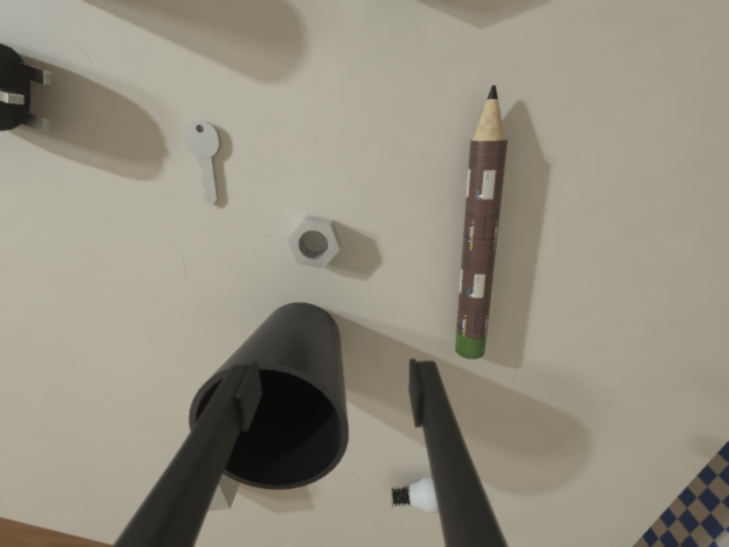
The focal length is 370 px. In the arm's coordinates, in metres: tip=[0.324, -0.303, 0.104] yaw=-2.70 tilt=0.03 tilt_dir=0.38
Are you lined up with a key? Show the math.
Key: at (205, 154)
Going straight down, the gripper lands at: (354, 252)
Gap right in the picture ≈ -0.078 m
Gap up in the picture ≈ 0.058 m
Picture right, in the arm's axes = (cos(yaw), sin(yaw)) = (cos(-2.70), sin(-2.70)) = (-0.904, -0.427)
Picture up, in the arm's axes = (-sin(yaw), cos(yaw)) = (0.427, -0.904)
Move = gap right × picture right + gap up × picture up = -0.078 × (-0.904, -0.427) + 0.058 × (0.427, -0.904) = (0.095, -0.019) m
Goal = tip + move = (0.324, -0.303) + (0.095, -0.019) = (0.419, -0.322) m
Distance to move = √(0.095² + (-0.019)²) = 0.097 m
Lined up (within 0.02 m)? 0.097 ≥ 0.02, so no
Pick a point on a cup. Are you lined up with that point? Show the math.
Cup: at (289, 404)
Going straight down, the gripper lands at: (354, 252)
Gap right in the picture ≈ -0.040 m
Gap up in the picture ≈ -0.082 m
Picture right, in the arm's axes = (cos(yaw), sin(yaw)) = (cos(-2.70), sin(-2.70)) = (-0.904, -0.427)
Picture up, in the arm's axes = (-sin(yaw), cos(yaw)) = (0.427, -0.904)
Move = gap right × picture right + gap up × picture up = -0.040 × (-0.904, -0.427) + (-0.082) × (0.427, -0.904) = (0.001, 0.091) m
Goal = tip + move = (0.324, -0.303) + (0.001, 0.091) = (0.325, -0.212) m
Distance to move = √(0.001² + 0.091²) = 0.091 m
Lined up (within 0.02 m)? 0.091 ≥ 0.02, so no
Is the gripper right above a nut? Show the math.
Nut: at (309, 254)
Going straight down, the gripper lands at: (354, 252)
Gap right in the picture ≈ -0.026 m
Gap up in the picture ≈ 0.002 m
Picture right, in the arm's axes = (cos(yaw), sin(yaw)) = (cos(-2.70), sin(-2.70)) = (-0.904, -0.427)
Picture up, in the arm's axes = (-sin(yaw), cos(yaw)) = (0.427, -0.904)
Move = gap right × picture right + gap up × picture up = -0.026 × (-0.904, -0.427) + 0.002 × (0.427, -0.904) = (0.024, 0.009) m
Goal = tip + move = (0.324, -0.303) + (0.024, 0.009) = (0.348, -0.294) m
Distance to move = √(0.024² + 0.009²) = 0.026 m
Lined up (within 0.02 m)? 0.026 ≥ 0.02, so no
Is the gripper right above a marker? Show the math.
Marker: at (481, 230)
Going straight down, the gripper lands at: (354, 252)
Gap right in the picture ≈ 0.068 m
Gap up in the picture ≈ 0.018 m
Picture right, in the arm's axes = (cos(yaw), sin(yaw)) = (cos(-2.70), sin(-2.70)) = (-0.904, -0.427)
Picture up, in the arm's axes = (-sin(yaw), cos(yaw)) = (0.427, -0.904)
Move = gap right × picture right + gap up × picture up = 0.068 × (-0.904, -0.427) + 0.018 × (0.427, -0.904) = (-0.054, -0.045) m
Goal = tip + move = (0.324, -0.303) + (-0.054, -0.045) = (0.270, -0.348) m
Distance to move = √((-0.054)² + (-0.045)²) = 0.070 m
Lined up (within 0.02 m)? 0.070 ≥ 0.02, so no
